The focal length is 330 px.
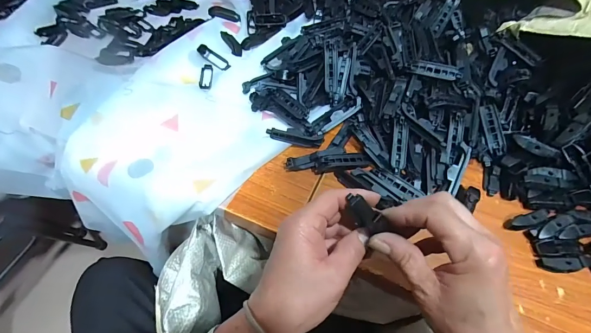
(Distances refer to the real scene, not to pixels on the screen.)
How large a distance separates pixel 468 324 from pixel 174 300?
314 millimetres

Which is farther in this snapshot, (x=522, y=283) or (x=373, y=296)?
(x=373, y=296)

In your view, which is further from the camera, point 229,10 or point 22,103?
point 229,10

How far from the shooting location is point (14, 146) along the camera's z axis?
457 millimetres

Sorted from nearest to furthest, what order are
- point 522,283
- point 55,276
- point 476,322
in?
point 476,322 < point 522,283 < point 55,276

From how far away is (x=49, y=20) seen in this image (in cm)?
57.8

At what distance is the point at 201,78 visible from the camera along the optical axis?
488mm

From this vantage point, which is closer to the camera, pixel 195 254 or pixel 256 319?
pixel 256 319

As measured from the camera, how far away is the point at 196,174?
0.423m

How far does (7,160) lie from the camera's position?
0.454 m

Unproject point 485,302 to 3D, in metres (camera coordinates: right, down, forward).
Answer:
(0.125, 0.090, 0.215)

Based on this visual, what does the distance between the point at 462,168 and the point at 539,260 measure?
12.4cm

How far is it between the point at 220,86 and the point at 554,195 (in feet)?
1.487

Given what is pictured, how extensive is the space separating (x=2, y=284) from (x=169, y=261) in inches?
32.18

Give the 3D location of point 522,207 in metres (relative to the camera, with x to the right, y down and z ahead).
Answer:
(0.271, 0.049, 0.390)

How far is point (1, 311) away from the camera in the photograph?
904mm

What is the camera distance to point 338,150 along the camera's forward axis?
16.56 inches

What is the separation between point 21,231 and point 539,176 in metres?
1.000

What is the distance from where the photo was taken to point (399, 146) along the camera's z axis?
400 millimetres

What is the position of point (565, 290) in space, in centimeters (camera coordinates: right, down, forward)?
(28.1, 12.9, 34.0)

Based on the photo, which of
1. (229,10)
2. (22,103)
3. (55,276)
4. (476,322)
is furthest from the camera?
(55,276)

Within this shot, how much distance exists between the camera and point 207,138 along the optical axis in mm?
442

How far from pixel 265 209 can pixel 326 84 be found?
18.7 cm
